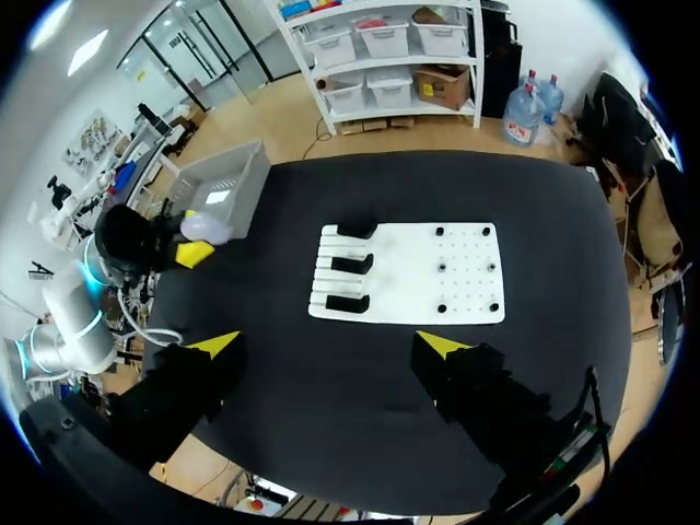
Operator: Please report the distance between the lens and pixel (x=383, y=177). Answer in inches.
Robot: 16.6
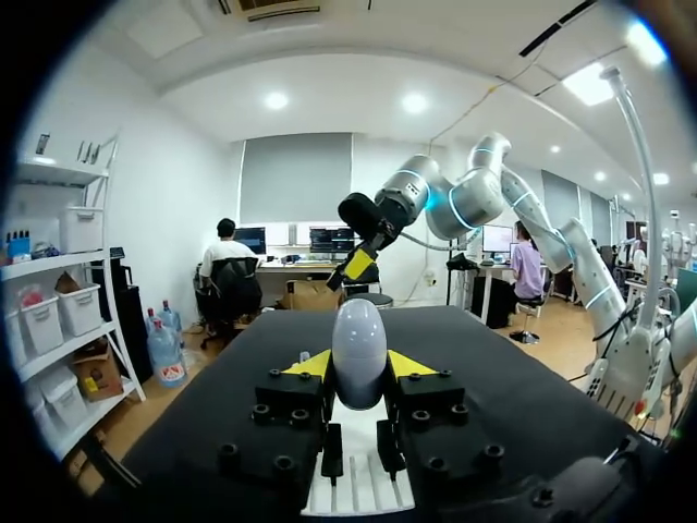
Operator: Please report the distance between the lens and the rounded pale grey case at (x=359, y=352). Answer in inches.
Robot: 3.4
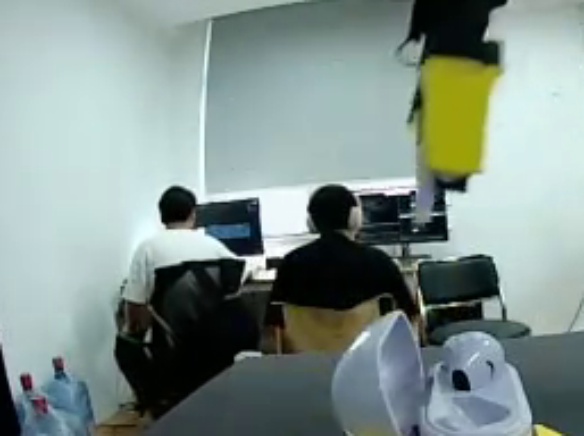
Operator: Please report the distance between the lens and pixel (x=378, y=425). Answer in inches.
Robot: 3.7
